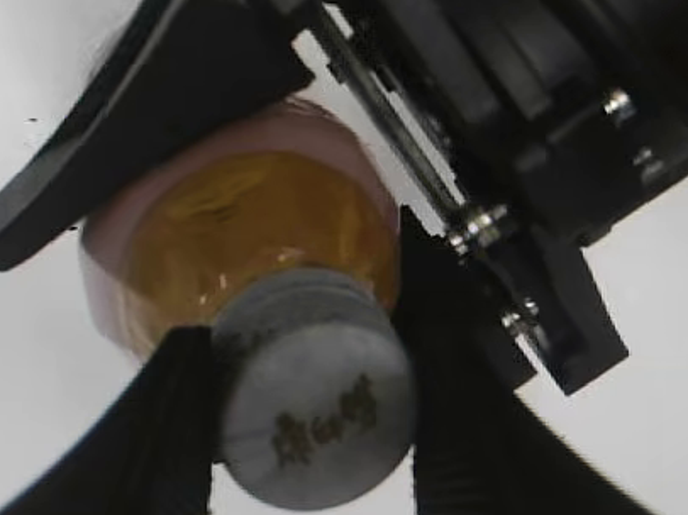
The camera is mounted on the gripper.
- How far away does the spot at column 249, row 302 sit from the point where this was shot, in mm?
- 115 mm
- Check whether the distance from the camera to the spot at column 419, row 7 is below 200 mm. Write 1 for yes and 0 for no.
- 1
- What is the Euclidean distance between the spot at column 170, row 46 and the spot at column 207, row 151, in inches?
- 0.9 in
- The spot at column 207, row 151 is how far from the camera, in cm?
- 13.8 cm
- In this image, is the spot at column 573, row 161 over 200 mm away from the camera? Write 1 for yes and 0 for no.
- 0
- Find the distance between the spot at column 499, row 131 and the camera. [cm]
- 12.7 cm
